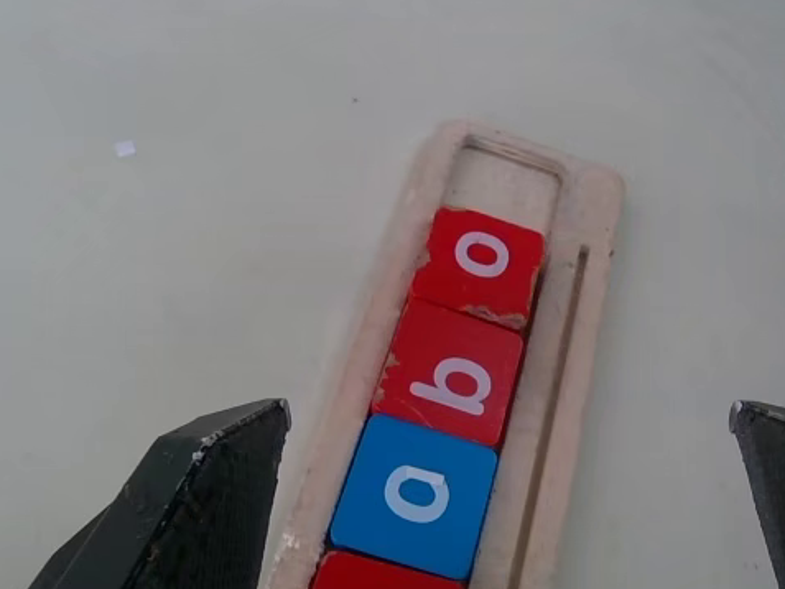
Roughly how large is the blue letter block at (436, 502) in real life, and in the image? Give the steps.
True span ≈ 3.1 cm
Opposite edges: (348, 477), (484, 516)
Span in pixels = sqrt((484 - 348)^2 + (516 - 477)^2) = 141 px
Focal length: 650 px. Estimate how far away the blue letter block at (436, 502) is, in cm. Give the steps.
Distance = focal length * true span / span in pixels = 650 * 3.1 / 141 = 14.3 cm
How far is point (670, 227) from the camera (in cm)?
19.7
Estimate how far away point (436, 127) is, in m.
0.197
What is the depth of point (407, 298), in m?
0.164
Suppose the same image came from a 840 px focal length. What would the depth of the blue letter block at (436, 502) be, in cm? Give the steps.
Distance = focal length * true span / span in pixels = 840 * 3.1 / 141 = 18.5 cm
